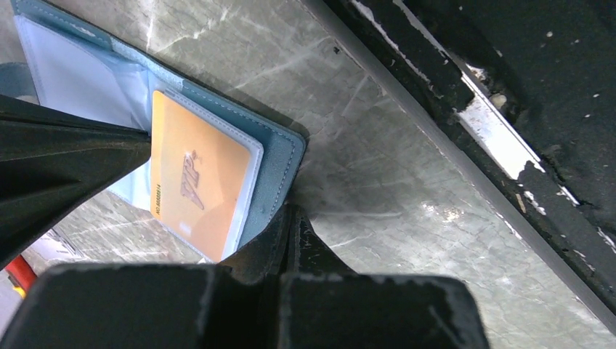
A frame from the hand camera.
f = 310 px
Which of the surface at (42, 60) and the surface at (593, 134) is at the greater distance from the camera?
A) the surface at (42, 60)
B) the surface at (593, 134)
A
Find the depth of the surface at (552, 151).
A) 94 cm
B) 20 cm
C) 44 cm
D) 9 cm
D
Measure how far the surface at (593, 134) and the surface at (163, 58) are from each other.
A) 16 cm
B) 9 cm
A
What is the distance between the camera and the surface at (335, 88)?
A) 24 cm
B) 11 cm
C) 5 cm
B
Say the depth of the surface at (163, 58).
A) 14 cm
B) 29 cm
A
